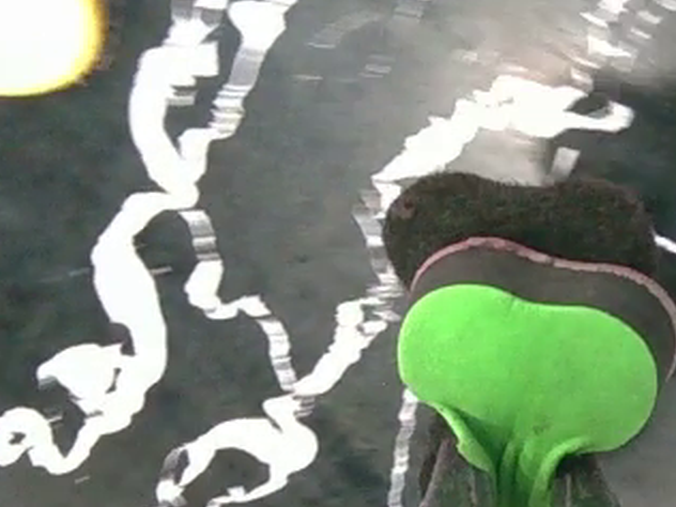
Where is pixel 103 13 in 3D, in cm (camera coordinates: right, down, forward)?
(-4.4, -4.6, 19.8)

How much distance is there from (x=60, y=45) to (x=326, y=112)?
0.167 ft

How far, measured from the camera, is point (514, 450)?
0.118 meters

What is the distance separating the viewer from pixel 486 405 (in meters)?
0.117

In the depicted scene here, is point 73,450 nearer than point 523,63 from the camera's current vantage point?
No

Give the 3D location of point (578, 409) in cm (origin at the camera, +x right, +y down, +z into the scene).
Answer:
(3.0, 2.0, 11.4)

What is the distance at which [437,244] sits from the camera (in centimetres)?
12.9

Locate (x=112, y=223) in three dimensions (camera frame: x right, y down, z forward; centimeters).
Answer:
(-4.7, -0.6, 21.5)

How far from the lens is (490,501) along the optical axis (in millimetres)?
112

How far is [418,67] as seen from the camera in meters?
0.172

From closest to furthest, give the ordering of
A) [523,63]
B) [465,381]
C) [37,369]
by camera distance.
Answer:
[465,381] < [523,63] < [37,369]

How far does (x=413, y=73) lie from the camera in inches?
6.82

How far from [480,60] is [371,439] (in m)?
0.085

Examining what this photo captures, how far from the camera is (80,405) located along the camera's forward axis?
0.778 feet

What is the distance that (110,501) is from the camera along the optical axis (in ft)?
0.802

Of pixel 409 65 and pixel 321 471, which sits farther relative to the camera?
pixel 321 471

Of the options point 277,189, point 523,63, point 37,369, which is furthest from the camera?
point 37,369

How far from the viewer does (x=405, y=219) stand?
0.428 feet

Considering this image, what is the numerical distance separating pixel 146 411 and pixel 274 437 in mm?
33

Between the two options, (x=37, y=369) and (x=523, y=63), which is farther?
(x=37, y=369)

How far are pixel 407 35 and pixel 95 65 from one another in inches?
2.63

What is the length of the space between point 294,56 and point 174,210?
4.5 cm
